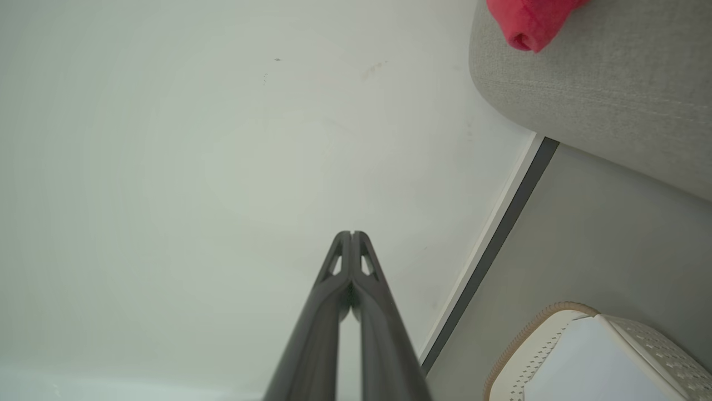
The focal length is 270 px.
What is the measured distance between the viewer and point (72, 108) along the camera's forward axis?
46.8 cm

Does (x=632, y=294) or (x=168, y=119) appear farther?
(x=168, y=119)

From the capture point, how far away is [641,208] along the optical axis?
40.6cm

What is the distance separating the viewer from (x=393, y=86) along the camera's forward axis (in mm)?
491

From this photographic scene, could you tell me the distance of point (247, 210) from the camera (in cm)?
59.2

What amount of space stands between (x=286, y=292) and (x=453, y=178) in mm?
495

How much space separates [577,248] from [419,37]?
1.591 feet

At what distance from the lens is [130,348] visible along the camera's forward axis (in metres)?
0.776

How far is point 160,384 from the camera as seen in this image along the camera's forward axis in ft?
2.846

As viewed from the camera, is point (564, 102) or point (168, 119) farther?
point (168, 119)

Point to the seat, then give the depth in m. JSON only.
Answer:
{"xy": [601, 94], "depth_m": 0.182}

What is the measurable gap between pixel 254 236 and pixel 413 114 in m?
0.430

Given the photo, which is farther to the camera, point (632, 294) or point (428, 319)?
point (428, 319)

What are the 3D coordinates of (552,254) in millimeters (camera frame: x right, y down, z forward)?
(415, 65, 555)

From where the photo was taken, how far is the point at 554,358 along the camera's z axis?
16.12 inches

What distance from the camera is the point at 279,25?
0.436 metres

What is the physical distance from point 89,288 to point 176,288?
0.215m

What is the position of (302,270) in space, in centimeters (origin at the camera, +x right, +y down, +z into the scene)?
(-12.7, 11.9, 67.8)
